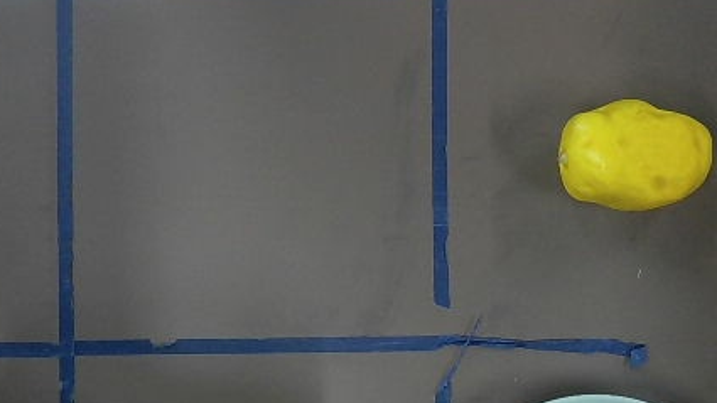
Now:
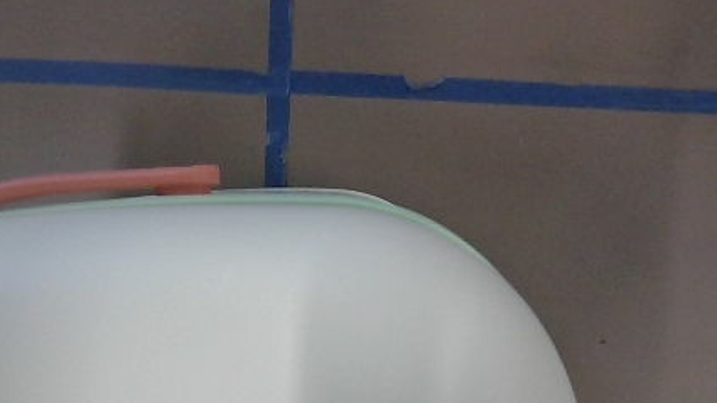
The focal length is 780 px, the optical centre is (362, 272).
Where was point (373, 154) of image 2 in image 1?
[132, 392]
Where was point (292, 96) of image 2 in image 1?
[76, 357]
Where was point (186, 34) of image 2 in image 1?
[5, 321]
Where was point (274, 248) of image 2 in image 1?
out of view
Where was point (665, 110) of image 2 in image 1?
[327, 351]
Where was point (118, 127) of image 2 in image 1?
out of view
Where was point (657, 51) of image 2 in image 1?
[317, 313]
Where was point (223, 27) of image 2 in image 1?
[29, 316]
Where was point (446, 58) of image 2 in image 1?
[176, 326]
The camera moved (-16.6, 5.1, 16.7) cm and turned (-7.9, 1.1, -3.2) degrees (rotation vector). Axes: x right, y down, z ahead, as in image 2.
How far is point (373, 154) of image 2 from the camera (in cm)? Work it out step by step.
In image 1: (132, 392)
Lens distortion: small
Corrected for the turn = (132, 392) rotated by (7.9, -1.1, 3.2) degrees = (115, 271)
Shift in x = 115 - 373 = -258 px
Pixels from centre = 115 - 362 = -247 px
Depth = (focal length * move right - pixels from centre * move ahead) / shift = (780 * (-16.6) - (-247) * 16.7) / (-258) = (-12948 - (-4124.9)) / (-258) = -8823.1 / (-258) = 34.2 cm
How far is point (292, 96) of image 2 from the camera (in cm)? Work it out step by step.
In image 1: (76, 357)
Lens distortion: small
Corrected for the turn = (76, 357) rotated by (7.9, -1.1, 3.2) degrees = (59, 233)
Shift in x = 59 - 292 = -233 px
Pixels from centre = 59 - 362 = -303 px
Depth = (focal length * move right - pixels from centre * move ahead) / shift = (780 * (-16.6) - (-303) * 16.7) / (-233) = (-12948 - (-5060.1)) / (-233) = -7887.9 / (-233) = 33.9 cm
